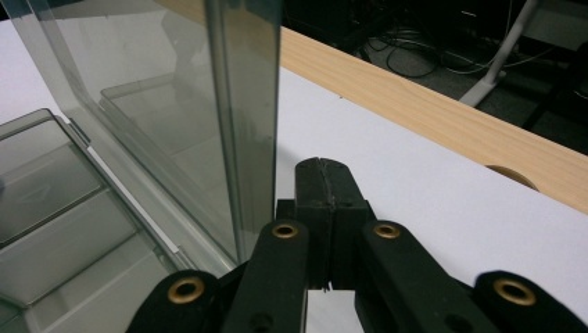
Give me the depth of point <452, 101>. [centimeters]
~30.2 cm.
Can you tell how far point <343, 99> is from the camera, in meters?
~0.268 m.
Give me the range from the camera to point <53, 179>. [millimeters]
~177 mm.
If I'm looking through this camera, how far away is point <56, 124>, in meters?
~0.199 m.
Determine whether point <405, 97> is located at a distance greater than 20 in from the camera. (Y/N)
N.
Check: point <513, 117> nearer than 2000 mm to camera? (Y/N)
Y.
